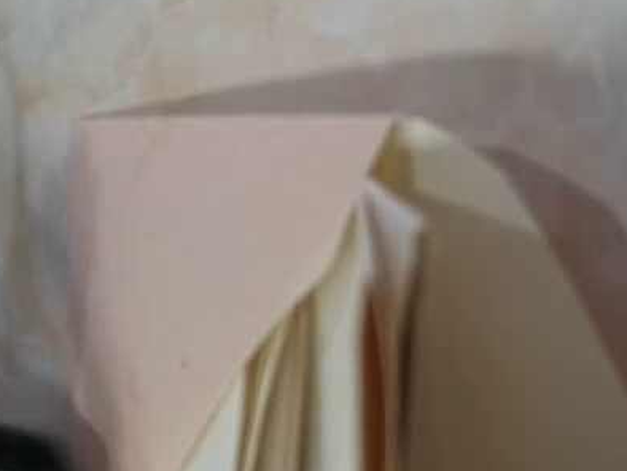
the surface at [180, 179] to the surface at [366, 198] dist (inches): 2
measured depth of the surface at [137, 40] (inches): 6
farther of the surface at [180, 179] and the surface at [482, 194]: surface at [180, 179]
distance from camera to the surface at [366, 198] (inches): 4
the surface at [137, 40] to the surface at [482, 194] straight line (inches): 3
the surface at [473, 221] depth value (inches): 4
